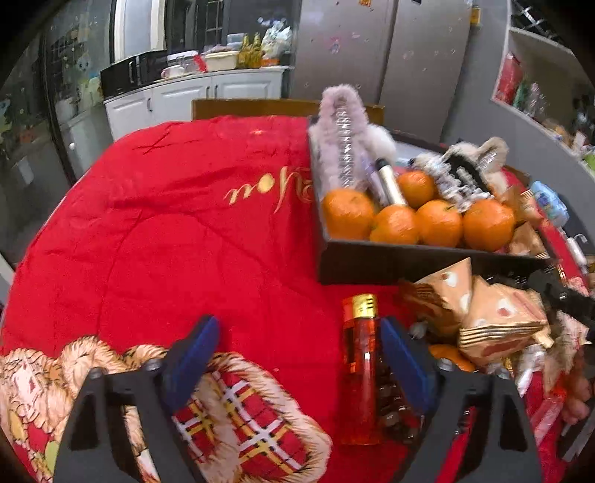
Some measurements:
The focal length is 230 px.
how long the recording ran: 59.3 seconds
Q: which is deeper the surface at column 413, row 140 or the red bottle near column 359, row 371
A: That would be the surface at column 413, row 140.
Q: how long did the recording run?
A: the recording ran for 59.3 seconds.
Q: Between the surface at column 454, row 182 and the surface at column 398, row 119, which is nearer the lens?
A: The nearer one is the surface at column 454, row 182.
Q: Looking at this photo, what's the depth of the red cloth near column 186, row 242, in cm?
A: Looks like 15.0cm.
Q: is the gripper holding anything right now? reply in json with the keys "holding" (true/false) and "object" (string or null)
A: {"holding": false, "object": null}
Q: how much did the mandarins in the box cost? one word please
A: unknown
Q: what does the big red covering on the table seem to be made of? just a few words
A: some kind of fabric
